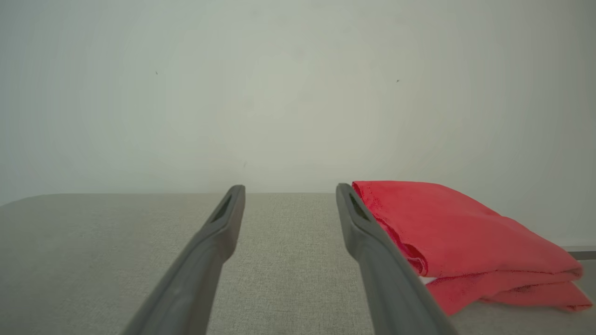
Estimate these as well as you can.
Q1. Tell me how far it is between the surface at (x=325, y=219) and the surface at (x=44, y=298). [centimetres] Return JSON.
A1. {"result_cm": 36.2}

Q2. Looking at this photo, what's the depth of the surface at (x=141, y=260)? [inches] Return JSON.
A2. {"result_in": 11.4}

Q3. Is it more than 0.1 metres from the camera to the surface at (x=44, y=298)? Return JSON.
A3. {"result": true}

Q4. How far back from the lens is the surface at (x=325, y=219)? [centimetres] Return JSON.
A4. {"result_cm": 36.7}

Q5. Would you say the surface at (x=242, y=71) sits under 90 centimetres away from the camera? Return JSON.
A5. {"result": true}

